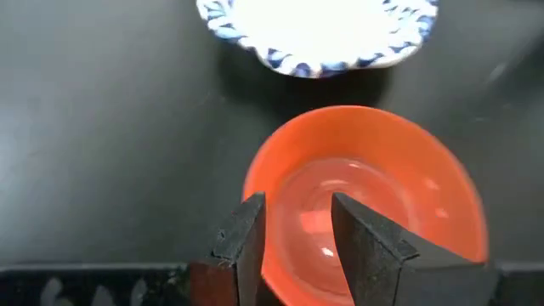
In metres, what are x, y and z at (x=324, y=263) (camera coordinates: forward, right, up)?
(0.163, 0.030, -0.064)

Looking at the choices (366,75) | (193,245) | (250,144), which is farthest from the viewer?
(366,75)

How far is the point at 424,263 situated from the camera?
0.184 feet

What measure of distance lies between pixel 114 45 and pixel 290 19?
154mm

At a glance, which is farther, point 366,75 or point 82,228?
point 366,75

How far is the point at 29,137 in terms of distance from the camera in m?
0.19

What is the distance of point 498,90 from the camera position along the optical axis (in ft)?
0.76

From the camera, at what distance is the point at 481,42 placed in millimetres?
254

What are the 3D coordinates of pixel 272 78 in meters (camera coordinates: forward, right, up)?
(0.224, -0.002, 0.063)

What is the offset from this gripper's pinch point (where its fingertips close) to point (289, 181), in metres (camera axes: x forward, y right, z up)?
(0.072, 0.000, 0.002)

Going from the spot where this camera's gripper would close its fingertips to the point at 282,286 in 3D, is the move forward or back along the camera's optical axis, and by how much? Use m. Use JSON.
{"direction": "forward", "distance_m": 0.022}

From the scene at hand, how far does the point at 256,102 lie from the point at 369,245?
0.527 ft

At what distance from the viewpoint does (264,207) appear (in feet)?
0.32

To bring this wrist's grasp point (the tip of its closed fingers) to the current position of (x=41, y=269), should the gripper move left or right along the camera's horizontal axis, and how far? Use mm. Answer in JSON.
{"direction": "left", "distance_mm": 40}

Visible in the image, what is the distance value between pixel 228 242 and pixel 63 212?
165 millimetres

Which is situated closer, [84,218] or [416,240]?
[416,240]

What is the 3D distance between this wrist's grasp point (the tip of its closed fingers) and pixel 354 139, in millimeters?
85

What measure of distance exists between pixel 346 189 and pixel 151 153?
13.7cm

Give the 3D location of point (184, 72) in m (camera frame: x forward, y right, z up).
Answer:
(0.224, -0.074, 0.068)

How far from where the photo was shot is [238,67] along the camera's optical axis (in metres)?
0.23

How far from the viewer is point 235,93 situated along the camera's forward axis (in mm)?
217

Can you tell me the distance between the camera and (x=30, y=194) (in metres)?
0.18

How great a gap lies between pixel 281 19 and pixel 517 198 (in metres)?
0.23

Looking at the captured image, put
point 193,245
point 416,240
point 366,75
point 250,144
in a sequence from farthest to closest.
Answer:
point 366,75, point 250,144, point 193,245, point 416,240

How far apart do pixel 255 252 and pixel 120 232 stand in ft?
0.43

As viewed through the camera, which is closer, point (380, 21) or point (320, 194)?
point (320, 194)

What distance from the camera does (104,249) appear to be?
0.17m
